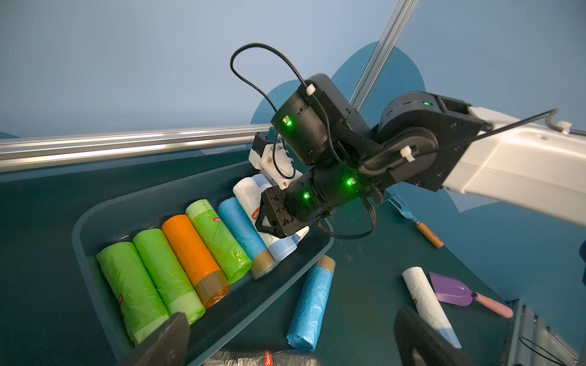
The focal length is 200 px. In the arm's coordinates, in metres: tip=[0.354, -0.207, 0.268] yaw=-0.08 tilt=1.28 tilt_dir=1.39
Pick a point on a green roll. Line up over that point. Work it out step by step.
Green roll: pixel (171, 282)
Where the gripper would land: below the image
Error right in the image ≈ -0.097 m
Error up in the image ≈ 0.091 m
Image right, in the arm's axes = (cos(yaw), sin(yaw)) = (cos(-0.08), sin(-0.08)) = (0.997, -0.080)
Image up, in the arm's axes = (-sin(yaw), cos(yaw)) = (0.080, 0.997)
Move = error right * image right + error up * image up = -0.097 * (0.997, -0.080) + 0.091 * (0.080, 0.997) = (-0.089, 0.098) m
New position = tip + move = (0.354, -0.207) + (-0.089, 0.098) = (0.265, -0.109) m
Length of the move = sqrt((-0.089)^2 + 0.098^2) = 0.132 m
Lined up before moving (within 0.02 m)? 0.132 >= 0.02, so no
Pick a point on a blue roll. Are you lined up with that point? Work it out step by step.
Blue roll: pixel (304, 329)
Where the gripper would land: below the image
Error right in the image ≈ 0.095 m
Error up in the image ≈ 0.056 m
Image right, in the arm's axes = (cos(yaw), sin(yaw)) = (cos(-0.08), sin(-0.08)) = (0.997, -0.080)
Image up, in the arm's axes = (-sin(yaw), cos(yaw)) = (0.080, 0.997)
Move = error right * image right + error up * image up = 0.095 * (0.997, -0.080) + 0.056 * (0.080, 0.997) = (0.099, 0.048) m
New position = tip + move = (0.354, -0.207) + (0.099, 0.048) = (0.453, -0.159) m
Length of the move = sqrt(0.099^2 + 0.048^2) = 0.110 m
Lined up (within 0.02 m)? 0.110 >= 0.02, so no
